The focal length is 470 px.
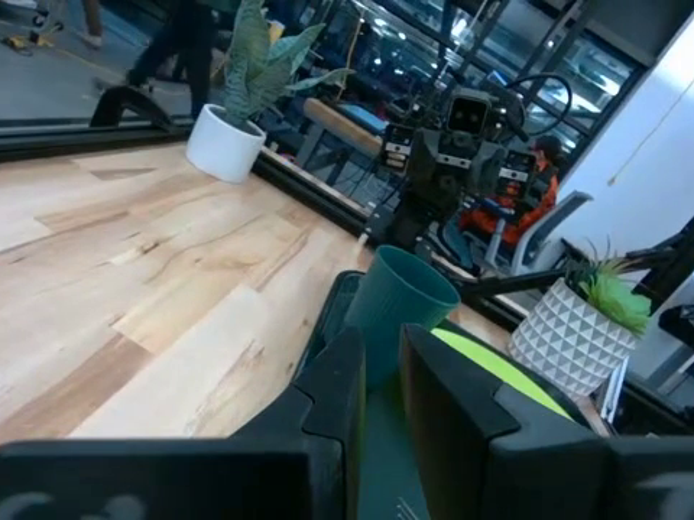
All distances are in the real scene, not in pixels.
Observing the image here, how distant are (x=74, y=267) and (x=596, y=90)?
17.502 feet

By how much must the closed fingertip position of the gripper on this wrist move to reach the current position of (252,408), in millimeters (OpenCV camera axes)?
(-76, 86, 222)

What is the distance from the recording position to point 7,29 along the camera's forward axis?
347.0cm

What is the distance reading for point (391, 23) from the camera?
4.778 m

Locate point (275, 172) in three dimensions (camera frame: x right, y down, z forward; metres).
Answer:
(-0.119, -0.145, 0.776)

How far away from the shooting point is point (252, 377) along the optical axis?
357mm

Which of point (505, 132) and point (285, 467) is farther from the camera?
point (505, 132)

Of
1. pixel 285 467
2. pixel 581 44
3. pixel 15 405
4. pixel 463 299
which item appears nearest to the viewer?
pixel 285 467

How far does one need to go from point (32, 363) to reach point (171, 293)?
13.1 centimetres

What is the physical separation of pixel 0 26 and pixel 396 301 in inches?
174.15

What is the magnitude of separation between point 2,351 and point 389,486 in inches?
10.44

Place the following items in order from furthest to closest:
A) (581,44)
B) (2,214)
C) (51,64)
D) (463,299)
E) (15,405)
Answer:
(581,44) > (51,64) > (463,299) > (2,214) > (15,405)

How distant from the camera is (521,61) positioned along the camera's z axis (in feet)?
15.880

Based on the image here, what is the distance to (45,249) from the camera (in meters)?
0.350

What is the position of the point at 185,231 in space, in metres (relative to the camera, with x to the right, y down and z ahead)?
(-0.170, -0.030, 0.489)

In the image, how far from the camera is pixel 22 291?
305mm

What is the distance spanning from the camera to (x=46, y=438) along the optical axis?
0.779 feet

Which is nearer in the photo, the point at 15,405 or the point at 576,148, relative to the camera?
the point at 15,405

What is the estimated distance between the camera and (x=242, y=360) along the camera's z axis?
366mm

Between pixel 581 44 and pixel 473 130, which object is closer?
pixel 473 130

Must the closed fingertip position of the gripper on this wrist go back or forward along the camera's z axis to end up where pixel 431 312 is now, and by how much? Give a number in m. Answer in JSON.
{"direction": "forward", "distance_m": 0.261}

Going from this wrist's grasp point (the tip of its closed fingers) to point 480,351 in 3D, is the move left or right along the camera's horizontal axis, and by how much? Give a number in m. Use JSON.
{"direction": "right", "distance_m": 0.157}

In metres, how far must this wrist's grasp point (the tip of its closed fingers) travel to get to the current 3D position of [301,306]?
0.381

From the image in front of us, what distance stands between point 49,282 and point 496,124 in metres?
0.510

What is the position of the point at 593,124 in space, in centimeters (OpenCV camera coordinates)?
(245.2, -134.5, 469.0)

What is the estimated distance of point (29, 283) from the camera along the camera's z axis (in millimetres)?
314

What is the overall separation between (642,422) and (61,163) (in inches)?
36.46
